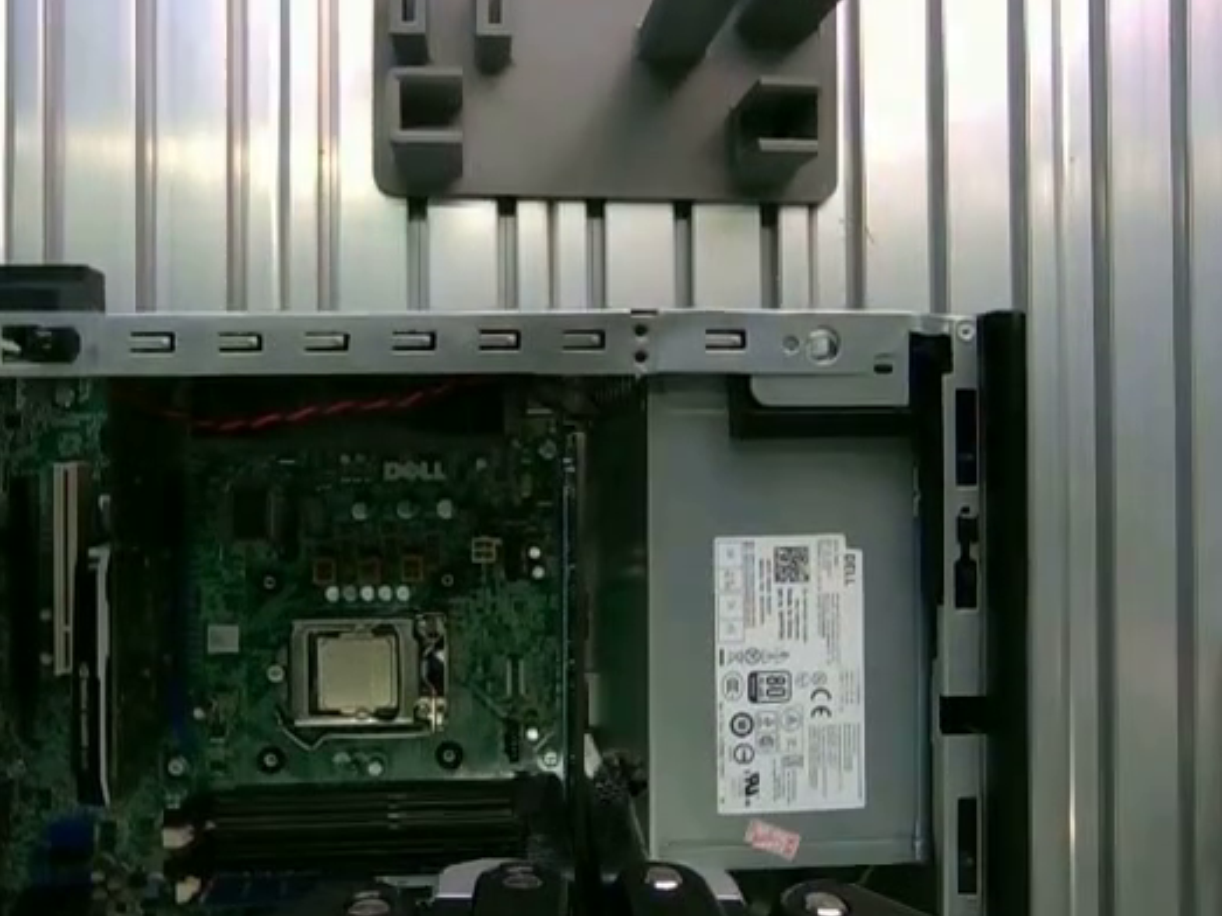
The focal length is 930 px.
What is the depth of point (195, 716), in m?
0.38
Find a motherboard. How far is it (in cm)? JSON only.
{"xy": [281, 627], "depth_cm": 39.0}
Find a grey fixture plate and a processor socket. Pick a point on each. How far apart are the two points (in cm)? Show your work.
Grey fixture plate: pixel (582, 120), depth ≈ 40.7 cm
Processor socket: pixel (356, 669), depth ≈ 38.7 cm
Difference in the image plane ≈ 25.5 cm
Depth difference = 40.7 − 38.7 = 2.0 cm
Distance = √(difference in the image plane² + depth difference²) = √(25.5² + 2.0²) = 25.6 cm
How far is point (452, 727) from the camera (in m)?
0.40
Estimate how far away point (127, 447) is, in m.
0.33
